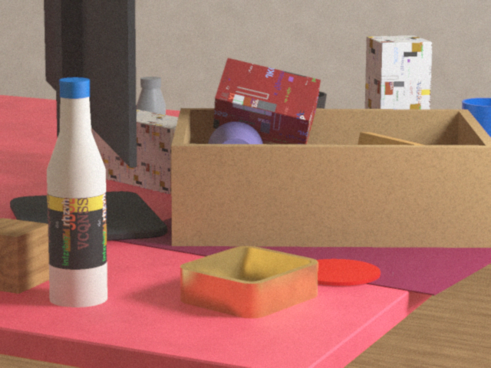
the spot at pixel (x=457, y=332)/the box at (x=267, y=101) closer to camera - The box at (x=267, y=101)
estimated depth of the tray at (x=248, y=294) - 5.1 feet
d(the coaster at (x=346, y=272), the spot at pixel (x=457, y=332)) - 7.0 feet
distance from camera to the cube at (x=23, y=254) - 5.3 feet
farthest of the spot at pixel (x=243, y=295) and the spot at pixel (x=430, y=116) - The spot at pixel (x=430, y=116)
